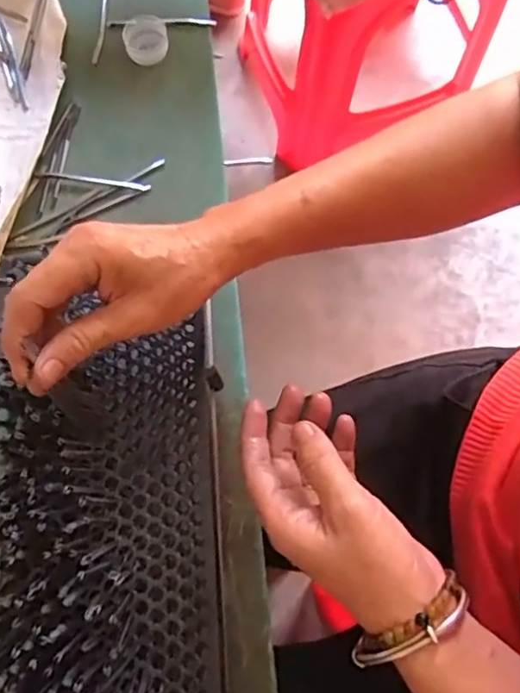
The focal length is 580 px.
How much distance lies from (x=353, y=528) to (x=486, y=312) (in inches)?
36.69

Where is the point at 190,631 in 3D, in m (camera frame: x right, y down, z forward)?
(-0.041, 0.164, 0.345)

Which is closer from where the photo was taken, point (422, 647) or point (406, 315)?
point (422, 647)

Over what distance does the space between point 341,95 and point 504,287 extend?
0.475 m

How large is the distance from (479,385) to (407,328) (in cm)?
64.6

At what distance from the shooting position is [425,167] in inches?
13.18

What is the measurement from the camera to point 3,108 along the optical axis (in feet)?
1.670

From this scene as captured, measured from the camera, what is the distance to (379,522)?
30.0 cm

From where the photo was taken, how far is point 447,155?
335 mm

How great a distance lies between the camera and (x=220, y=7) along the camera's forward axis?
1236mm

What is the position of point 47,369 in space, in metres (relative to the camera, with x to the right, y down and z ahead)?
(-0.104, 0.011, 0.278)

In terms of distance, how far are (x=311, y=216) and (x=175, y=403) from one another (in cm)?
14.8

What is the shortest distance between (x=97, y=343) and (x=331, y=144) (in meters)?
0.951

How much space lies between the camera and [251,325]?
1.022 metres

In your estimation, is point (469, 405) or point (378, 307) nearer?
point (469, 405)

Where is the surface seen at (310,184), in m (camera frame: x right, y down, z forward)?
(0.029, -0.093, 0.330)

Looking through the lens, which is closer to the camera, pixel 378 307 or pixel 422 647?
pixel 422 647

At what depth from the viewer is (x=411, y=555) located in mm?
299

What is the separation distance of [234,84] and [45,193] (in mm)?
865

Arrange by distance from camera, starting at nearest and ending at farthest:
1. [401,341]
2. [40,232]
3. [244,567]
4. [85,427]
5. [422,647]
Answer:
[422,647], [85,427], [244,567], [40,232], [401,341]

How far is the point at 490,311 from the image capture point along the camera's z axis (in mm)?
1129

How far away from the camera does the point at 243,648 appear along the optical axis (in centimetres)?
41.5

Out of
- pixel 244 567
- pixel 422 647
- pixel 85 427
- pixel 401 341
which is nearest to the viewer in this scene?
pixel 422 647
